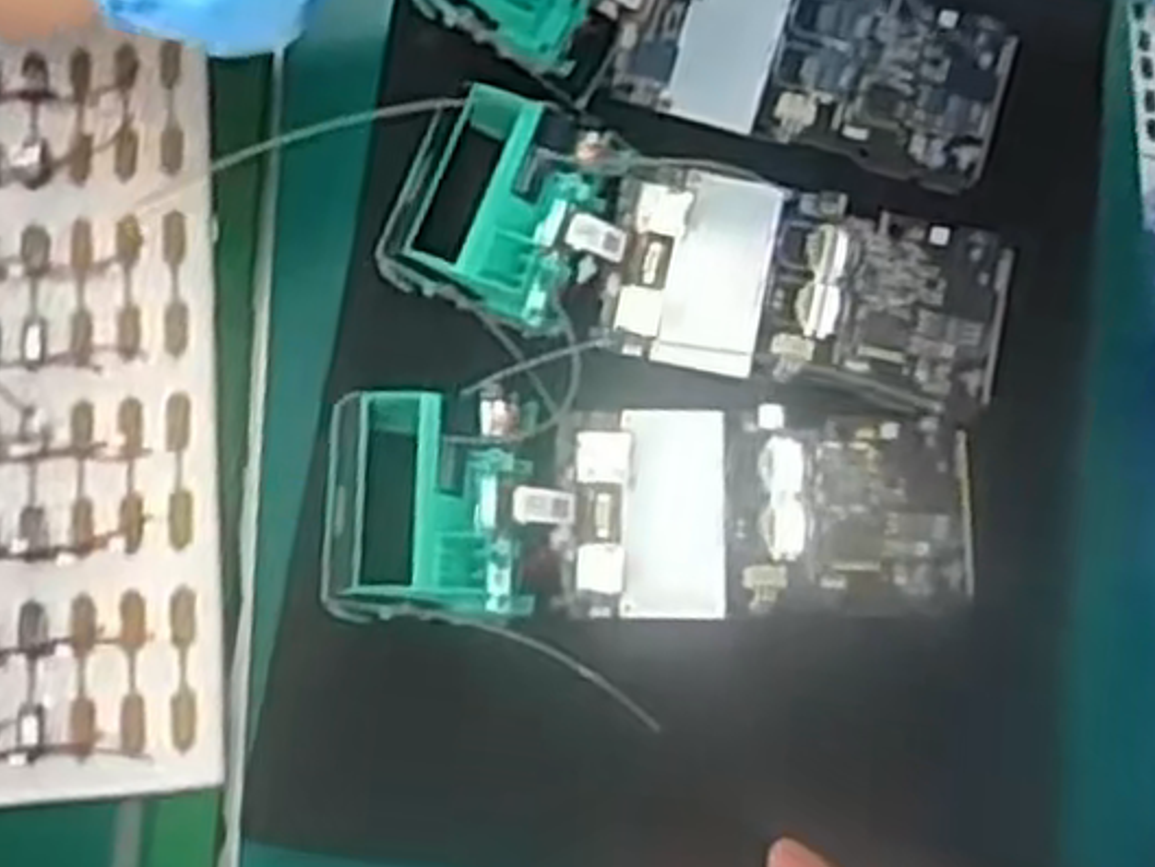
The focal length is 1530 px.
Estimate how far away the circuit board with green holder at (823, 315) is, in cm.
49.4
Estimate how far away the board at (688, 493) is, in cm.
47.3
